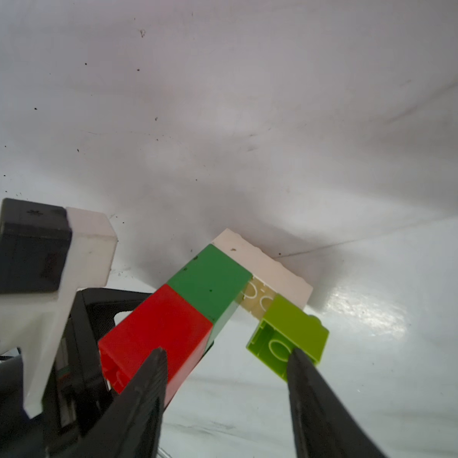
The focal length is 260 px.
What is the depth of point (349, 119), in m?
0.126
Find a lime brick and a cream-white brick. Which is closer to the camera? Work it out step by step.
Lime brick: at (294, 329), depth ≈ 13.2 cm
Cream-white brick: at (263, 262), depth ≈ 16.1 cm
Depths: 13.2 < 16.1
Answer: lime brick
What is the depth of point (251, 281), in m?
0.152
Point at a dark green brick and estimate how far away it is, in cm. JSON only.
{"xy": [208, 279], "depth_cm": 14.6}
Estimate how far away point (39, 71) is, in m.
0.245
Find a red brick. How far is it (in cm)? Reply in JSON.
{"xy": [156, 333], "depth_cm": 12.6}
